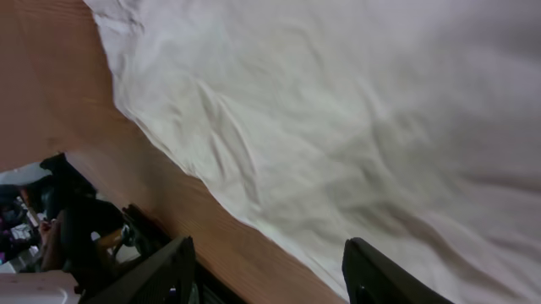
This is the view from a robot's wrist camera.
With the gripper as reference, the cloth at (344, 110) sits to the right.
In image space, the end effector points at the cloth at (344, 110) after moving up.
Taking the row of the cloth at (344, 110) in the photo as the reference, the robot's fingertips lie below it.
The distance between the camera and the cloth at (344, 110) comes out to 0.19 metres.
